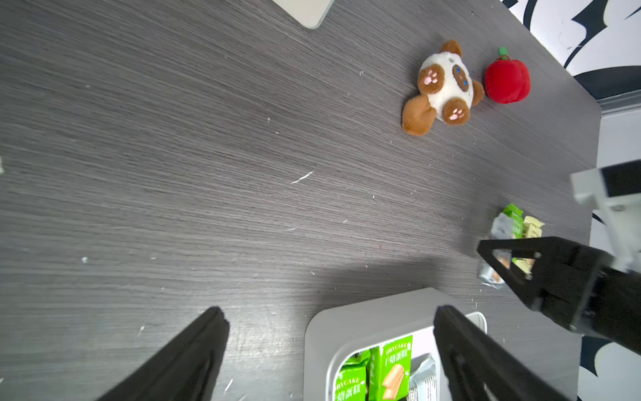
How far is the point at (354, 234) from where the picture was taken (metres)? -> The camera is separated from the point at (354, 234) by 0.236m.
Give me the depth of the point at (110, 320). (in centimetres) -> The point at (110, 320) appears at a camera distance of 15.3cm.
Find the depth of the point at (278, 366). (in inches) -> The point at (278, 366) has a depth from the camera of 7.9in.
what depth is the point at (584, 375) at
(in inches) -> Measured from the camera, the point at (584, 375) is 19.4in away.
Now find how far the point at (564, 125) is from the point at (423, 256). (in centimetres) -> The distance of the point at (423, 256) from the point at (564, 125) is about 44.9cm.
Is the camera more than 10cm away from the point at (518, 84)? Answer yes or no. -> Yes
